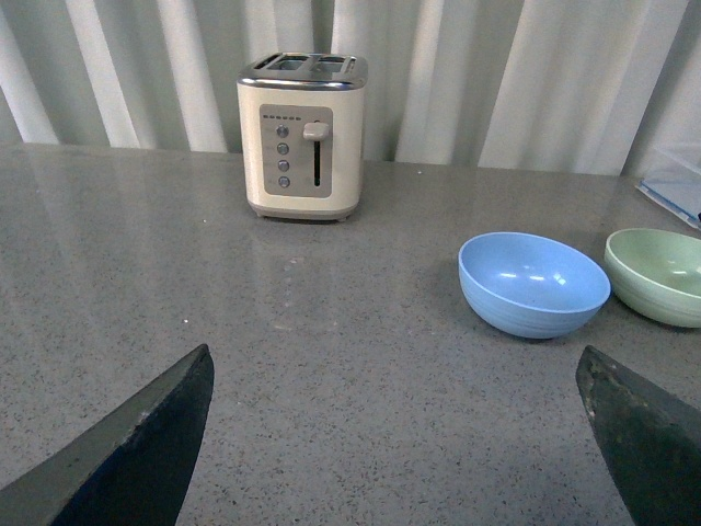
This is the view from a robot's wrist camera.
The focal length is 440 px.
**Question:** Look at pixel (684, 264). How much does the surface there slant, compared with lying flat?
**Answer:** 56 deg

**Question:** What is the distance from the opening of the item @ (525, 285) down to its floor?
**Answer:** 1.8 inches

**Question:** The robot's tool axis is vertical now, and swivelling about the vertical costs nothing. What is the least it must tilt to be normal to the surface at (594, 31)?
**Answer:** 87 deg

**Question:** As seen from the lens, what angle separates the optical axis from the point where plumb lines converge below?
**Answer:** 59 deg

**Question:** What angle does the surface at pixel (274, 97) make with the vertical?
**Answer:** 3 deg

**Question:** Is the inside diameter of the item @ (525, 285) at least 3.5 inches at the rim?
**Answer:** yes

